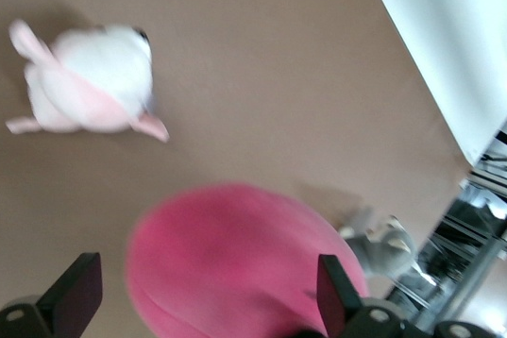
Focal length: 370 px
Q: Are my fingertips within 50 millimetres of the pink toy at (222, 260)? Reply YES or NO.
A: YES
